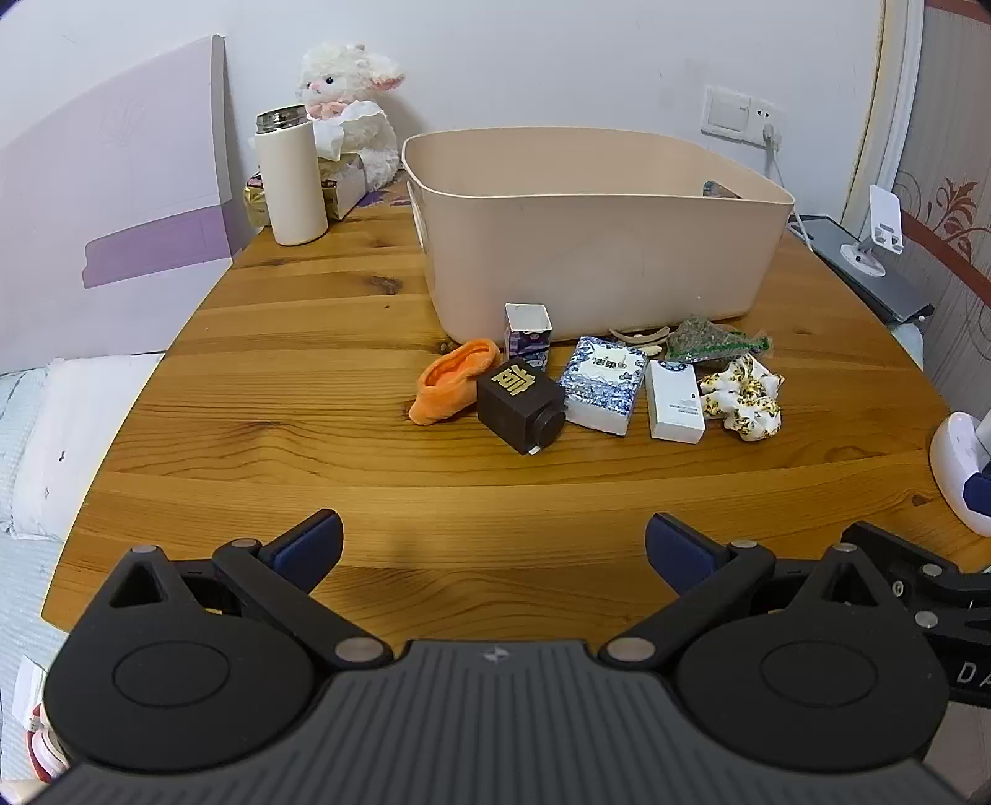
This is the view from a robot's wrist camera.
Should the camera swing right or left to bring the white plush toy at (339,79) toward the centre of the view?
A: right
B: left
B

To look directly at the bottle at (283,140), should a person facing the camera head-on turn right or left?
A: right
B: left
A

